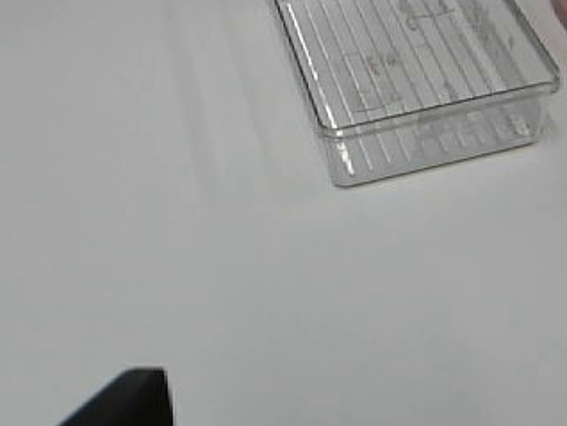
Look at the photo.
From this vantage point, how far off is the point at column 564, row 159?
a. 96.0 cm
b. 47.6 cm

b.

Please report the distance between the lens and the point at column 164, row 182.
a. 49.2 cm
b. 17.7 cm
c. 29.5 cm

a.

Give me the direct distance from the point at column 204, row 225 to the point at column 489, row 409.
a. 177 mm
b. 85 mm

a.

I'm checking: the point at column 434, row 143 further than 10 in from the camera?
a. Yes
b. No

a.

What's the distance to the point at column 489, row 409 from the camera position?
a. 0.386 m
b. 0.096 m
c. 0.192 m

a.

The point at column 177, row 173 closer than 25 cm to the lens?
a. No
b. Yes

a.

